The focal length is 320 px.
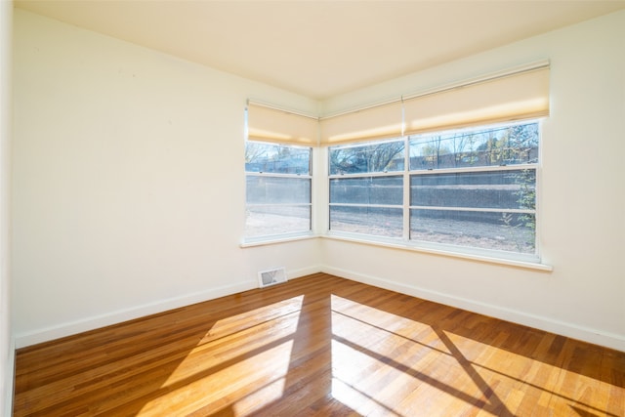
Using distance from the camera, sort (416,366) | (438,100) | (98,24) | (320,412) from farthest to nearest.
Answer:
(438,100)
(98,24)
(416,366)
(320,412)

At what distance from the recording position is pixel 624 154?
246cm

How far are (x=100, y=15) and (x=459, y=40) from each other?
10.0 feet

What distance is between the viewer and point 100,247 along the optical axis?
2871mm

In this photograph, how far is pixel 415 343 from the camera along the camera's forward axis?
2609 millimetres

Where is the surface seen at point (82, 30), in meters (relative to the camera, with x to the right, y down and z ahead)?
(-1.97, -1.52, 2.73)

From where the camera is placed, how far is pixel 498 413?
1810 mm

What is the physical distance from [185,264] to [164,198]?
731 mm

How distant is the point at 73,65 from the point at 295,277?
3336mm

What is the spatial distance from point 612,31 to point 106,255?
4631 millimetres

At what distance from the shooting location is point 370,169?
14.1 feet

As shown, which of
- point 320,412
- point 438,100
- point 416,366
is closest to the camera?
point 320,412

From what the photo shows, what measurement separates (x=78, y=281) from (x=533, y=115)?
427cm

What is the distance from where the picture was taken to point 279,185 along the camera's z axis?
435 cm

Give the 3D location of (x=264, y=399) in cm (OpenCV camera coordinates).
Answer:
(-29, 115, 192)

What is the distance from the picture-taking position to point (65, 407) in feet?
6.04

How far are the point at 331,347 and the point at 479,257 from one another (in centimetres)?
178

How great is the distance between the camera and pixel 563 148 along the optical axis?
2.74 metres

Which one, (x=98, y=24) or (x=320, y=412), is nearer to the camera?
(x=320, y=412)

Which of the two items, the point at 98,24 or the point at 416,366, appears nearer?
the point at 416,366

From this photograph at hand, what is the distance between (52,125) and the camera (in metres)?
2.62

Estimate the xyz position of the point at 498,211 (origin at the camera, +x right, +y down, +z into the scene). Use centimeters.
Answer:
(183, 3, 314)

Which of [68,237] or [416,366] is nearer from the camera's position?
[416,366]
